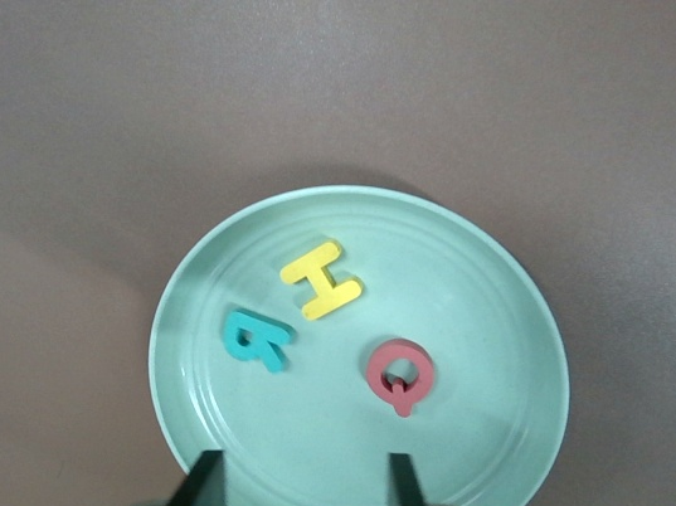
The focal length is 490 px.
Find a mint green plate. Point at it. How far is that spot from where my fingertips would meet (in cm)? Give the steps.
Where the fingertips would meet: pixel (305, 491), depth ≈ 16.4 cm
Mint green plate: pixel (305, 433), depth ≈ 26.6 cm
Forward = object depth − fingertip depth = 26.6 − 16.4 = 10.2 cm
Right of the fingertips ≈ -0.7 cm
Down from the fingertips ≈ 0.7 cm
Distance = √(forward² + right² + down²) = √(10.2² + (-0.7)² + 0.7²) = 10.2 cm
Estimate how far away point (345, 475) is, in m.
0.27
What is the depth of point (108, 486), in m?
0.31
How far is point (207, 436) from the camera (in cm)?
26.8
